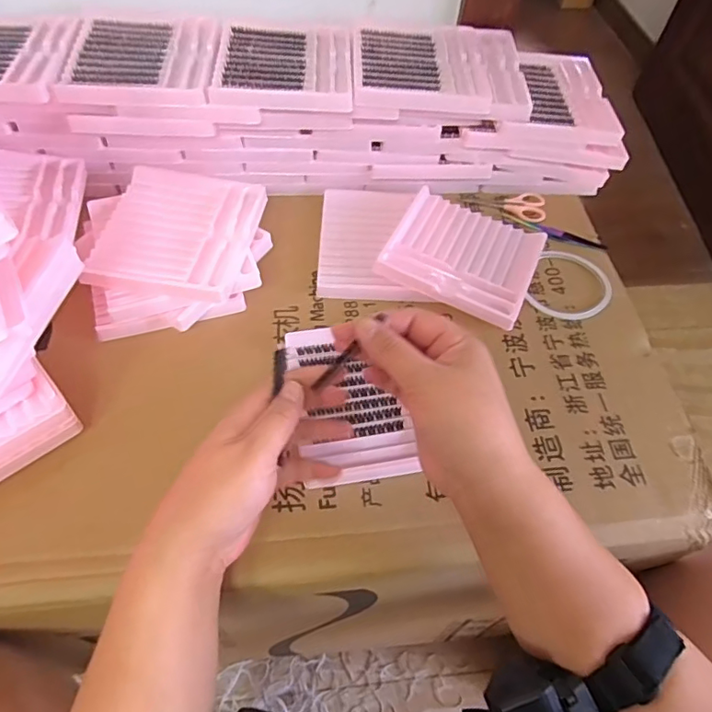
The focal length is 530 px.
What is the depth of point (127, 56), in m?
0.511
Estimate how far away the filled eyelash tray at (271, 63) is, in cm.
53.6
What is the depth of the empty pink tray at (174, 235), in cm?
49.3
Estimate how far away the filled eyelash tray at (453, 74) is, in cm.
55.2
